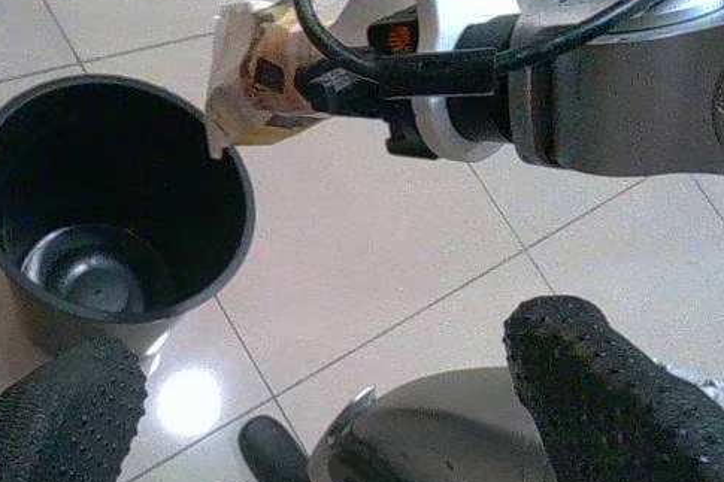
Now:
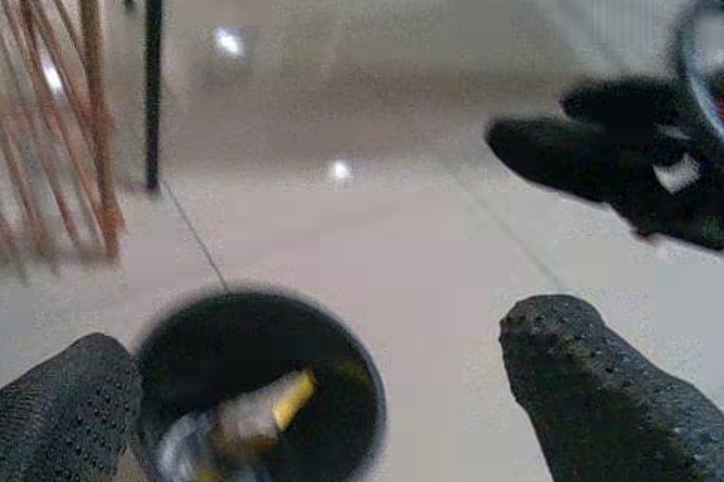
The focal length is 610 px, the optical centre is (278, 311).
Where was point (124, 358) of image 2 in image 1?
on the gripper
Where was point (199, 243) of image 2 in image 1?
[63, 35]
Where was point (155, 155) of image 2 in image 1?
out of view
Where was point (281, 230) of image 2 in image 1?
[157, 29]
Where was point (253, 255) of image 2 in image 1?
[125, 55]
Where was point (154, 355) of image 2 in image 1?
[10, 147]
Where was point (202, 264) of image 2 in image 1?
[66, 60]
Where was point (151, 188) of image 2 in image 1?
out of view
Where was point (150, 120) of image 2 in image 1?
out of view
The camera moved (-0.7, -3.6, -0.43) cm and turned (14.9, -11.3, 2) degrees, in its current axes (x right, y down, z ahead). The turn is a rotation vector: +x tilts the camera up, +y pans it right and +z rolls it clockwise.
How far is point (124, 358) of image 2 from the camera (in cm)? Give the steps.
In image 1: it moves with the camera, so can't triangulate
Estimated depth ≈ 10.3 cm
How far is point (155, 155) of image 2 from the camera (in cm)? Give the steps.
In image 1: out of view, so can't triangulate
Estimated depth ≈ 93.2 cm
